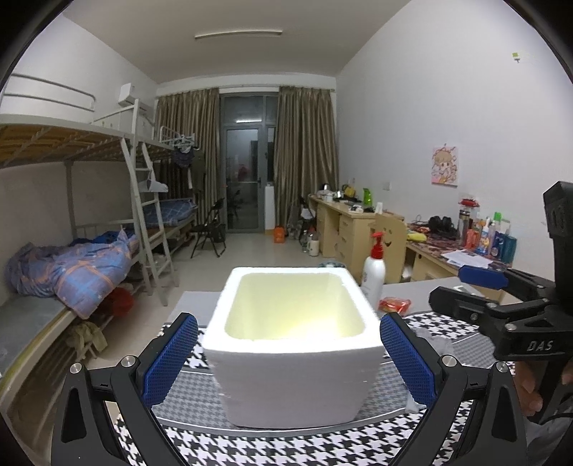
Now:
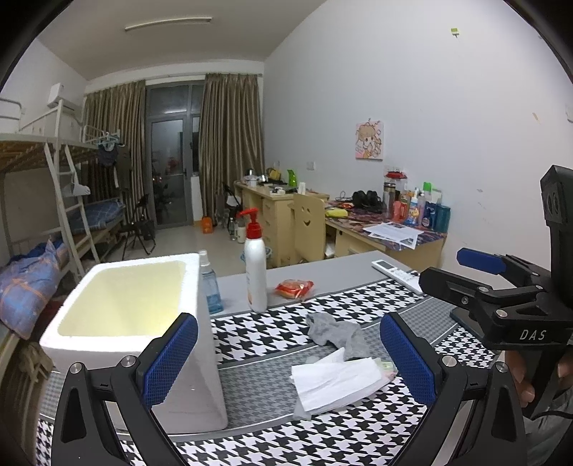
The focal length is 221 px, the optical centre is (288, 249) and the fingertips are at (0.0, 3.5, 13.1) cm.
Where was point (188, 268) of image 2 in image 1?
[345, 282]
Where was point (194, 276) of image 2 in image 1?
[356, 290]
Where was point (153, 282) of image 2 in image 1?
[299, 290]
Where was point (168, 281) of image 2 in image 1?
[315, 291]
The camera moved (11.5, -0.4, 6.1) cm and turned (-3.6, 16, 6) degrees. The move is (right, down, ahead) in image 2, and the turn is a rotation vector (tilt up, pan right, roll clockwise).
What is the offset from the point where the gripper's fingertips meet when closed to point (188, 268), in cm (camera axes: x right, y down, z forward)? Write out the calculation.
Same point in image 1: (345, 282)
Lens distortion: too large to triangulate
Estimated depth ~ 24.8 cm
Right of the camera ~ -12.1 cm
Down from the camera ~ 2.3 cm
From the fingertips = (right, down, depth) - fingertips = (-12.1, 2.3, 24.8) - (0.0, 3.5, 13.1) = (-12.1, -1.2, 11.7) cm
Between the fingers? no
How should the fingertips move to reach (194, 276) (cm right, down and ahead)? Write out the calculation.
Same point in image 1: (356, 290)
Lens distortion: too large to triangulate
Estimated depth ~ 23.2 cm
Right of the camera ~ -10.6 cm
Down from the camera ~ 3.0 cm
From the fingertips = (right, down, depth) - fingertips = (-10.6, 3.0, 23.2) - (0.0, 3.5, 13.1) = (-10.6, -0.5, 10.1) cm
Between the fingers? no
